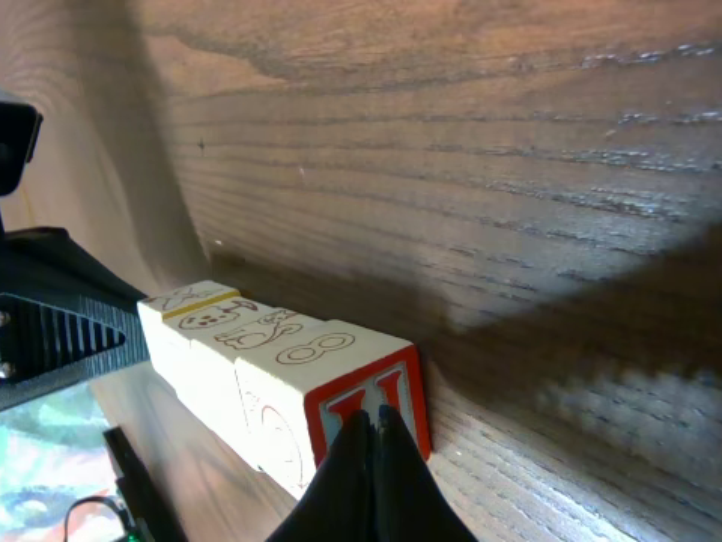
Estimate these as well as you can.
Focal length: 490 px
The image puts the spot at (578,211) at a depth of 6.9cm.
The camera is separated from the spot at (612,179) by 6.4cm.
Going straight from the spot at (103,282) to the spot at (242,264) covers 7.2cm.
